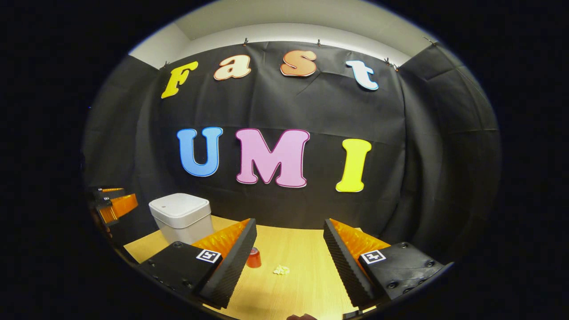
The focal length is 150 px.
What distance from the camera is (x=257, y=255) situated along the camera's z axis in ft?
1.343

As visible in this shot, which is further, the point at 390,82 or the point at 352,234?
the point at 390,82

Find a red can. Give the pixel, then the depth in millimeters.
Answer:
[254, 258], 404 millimeters

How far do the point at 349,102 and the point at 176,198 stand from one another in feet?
3.169

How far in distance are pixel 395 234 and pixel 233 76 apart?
146.8 cm

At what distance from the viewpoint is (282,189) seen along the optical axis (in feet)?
2.307

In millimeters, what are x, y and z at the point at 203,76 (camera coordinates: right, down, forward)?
(-518, -622, 618)

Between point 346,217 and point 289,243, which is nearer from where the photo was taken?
point 289,243

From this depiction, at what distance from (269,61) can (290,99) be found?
348 mm

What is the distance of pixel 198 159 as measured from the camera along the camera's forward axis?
698 millimetres

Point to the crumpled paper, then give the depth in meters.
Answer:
(281,270), 0.417 meters

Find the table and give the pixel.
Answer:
(306, 284)

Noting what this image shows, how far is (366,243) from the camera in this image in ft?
0.266

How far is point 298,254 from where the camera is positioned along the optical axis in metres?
0.531

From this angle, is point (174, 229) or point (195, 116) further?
point (195, 116)

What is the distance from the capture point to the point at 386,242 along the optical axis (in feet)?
1.999

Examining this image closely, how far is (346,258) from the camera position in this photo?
68mm

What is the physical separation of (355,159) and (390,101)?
51.0 cm

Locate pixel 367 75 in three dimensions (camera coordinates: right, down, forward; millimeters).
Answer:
(521, -633, 619)

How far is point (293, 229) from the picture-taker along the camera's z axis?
765mm
